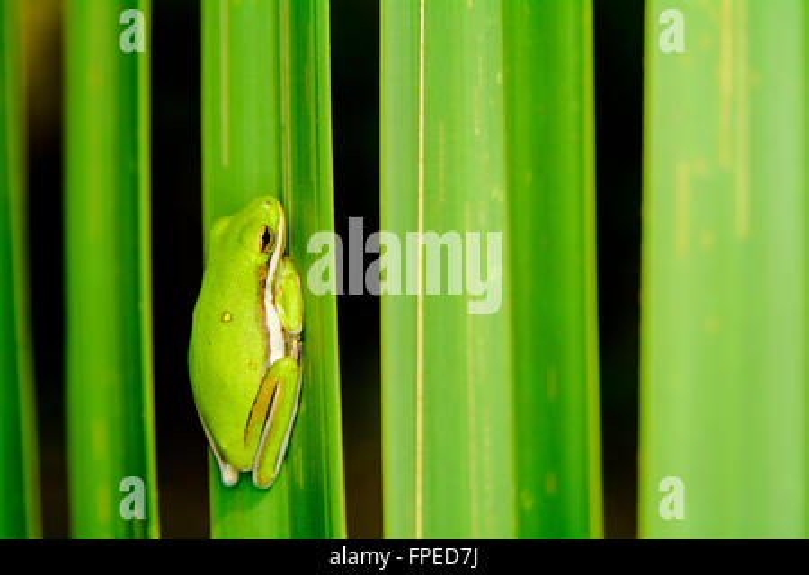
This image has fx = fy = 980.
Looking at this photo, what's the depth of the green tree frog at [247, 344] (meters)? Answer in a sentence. The green tree frog at [247, 344] appears at a camera distance of 0.13 m.
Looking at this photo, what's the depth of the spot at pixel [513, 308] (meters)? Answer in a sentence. Looking through the camera, the spot at pixel [513, 308] is about 0.13 m away.
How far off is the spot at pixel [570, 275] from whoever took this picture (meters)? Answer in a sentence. The camera sees the spot at pixel [570, 275] at a depth of 0.13 m.
